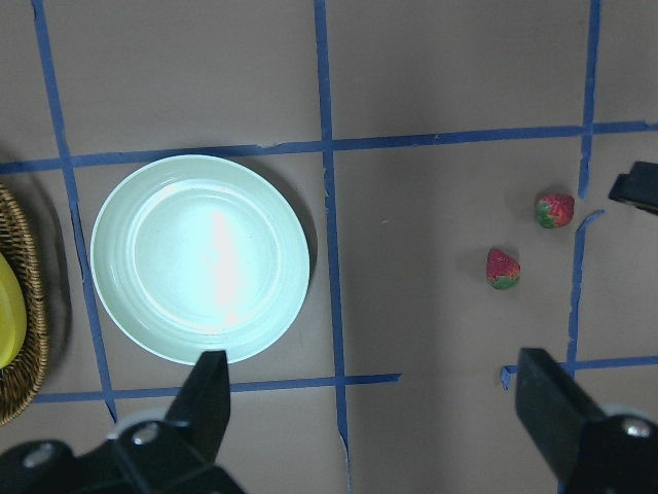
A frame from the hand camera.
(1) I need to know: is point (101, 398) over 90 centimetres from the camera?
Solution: no
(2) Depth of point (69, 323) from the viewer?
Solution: roughly 47.0 centimetres
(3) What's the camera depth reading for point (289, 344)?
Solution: roughly 48.2 centimetres
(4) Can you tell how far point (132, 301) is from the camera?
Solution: roughly 45.4 centimetres
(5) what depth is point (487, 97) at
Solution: roughly 43.1 centimetres
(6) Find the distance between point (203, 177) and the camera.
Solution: roughly 43.0 centimetres
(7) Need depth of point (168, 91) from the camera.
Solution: roughly 42.2 centimetres
